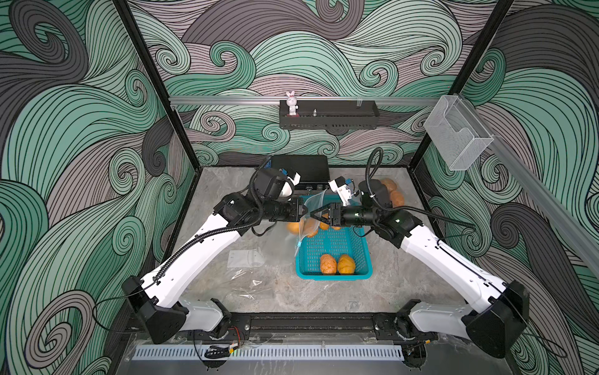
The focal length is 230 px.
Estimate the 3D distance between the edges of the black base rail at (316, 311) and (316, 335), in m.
0.071
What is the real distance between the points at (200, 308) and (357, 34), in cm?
98.0
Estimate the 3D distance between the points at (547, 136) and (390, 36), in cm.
55.8
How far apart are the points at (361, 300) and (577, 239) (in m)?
0.578
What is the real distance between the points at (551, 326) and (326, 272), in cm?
61.2
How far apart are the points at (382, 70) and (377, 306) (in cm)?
88.2
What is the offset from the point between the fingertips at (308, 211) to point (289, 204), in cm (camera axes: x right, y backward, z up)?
-5.5, 8.8, 2.7
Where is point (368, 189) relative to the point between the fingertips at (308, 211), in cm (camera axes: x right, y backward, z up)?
13.7, 13.8, 6.8
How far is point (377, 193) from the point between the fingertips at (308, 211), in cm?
21.8
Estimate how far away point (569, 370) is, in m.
0.562
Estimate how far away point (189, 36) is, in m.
0.807
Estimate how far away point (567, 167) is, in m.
0.567
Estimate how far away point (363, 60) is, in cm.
87.0
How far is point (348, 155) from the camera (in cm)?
122.9
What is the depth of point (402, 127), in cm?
109.6
